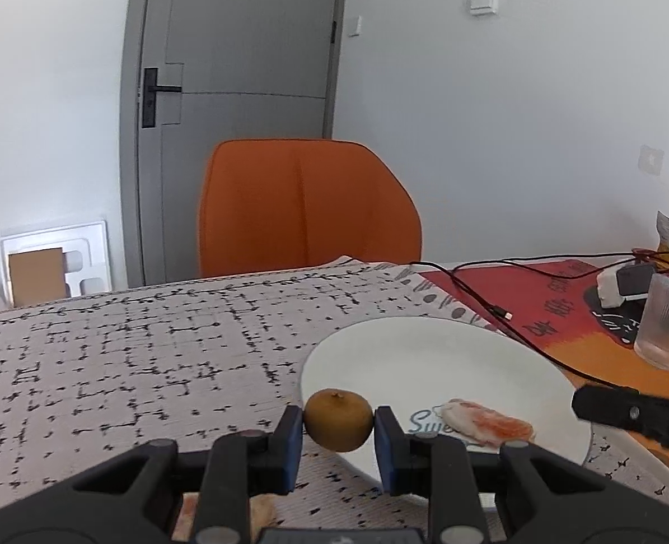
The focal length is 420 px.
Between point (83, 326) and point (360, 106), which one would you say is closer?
point (83, 326)

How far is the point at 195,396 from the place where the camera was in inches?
11.14

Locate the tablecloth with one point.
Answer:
(93, 358)

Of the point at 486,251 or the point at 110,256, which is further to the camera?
the point at 110,256

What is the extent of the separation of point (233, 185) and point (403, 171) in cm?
80.5

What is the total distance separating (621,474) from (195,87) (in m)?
1.671

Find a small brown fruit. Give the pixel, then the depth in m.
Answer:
(338, 419), 0.130 m

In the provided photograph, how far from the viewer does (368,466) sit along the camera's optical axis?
200 mm

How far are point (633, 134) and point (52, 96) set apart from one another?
1769mm

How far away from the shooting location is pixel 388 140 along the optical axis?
1417 millimetres

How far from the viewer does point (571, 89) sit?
2.511 ft

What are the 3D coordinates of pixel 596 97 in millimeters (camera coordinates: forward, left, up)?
(712, -555, 394)

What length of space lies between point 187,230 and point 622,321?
1.535 meters

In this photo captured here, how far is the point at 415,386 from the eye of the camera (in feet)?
1.027

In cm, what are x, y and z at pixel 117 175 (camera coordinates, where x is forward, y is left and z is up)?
(142.9, 83.2, 39.0)

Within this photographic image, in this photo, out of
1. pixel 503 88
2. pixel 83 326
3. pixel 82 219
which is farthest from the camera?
pixel 82 219

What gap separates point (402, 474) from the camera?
9.1 cm

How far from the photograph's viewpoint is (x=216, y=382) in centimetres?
30.0

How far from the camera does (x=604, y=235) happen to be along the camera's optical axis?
75.3 centimetres
